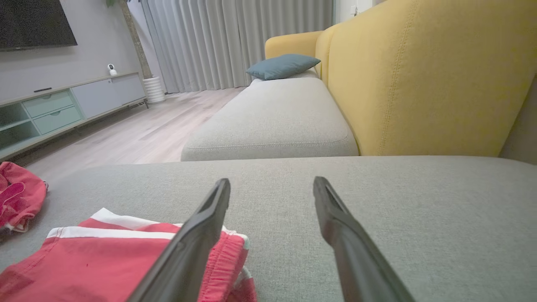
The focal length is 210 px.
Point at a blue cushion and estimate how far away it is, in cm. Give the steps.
Pixel: (278, 67)
Edge pixels: (251, 75), (315, 58)
Size in the image = sqrt((315 - 251)^2 + (75 - 58)^2) = 66 px
Real size: about 52.4 cm
Depth = focal length * real size / size in the image = 210 * 52.4 / 66 = 166.7 cm
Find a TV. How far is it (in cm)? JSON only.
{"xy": [45, 26], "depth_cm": 185.4}
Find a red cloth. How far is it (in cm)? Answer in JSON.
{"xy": [123, 246], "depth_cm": 21.3}
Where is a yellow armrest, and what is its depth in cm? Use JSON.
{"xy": [297, 43], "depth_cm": 246.7}
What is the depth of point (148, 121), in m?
2.300
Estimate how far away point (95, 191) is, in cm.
39.6
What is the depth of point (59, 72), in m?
2.070
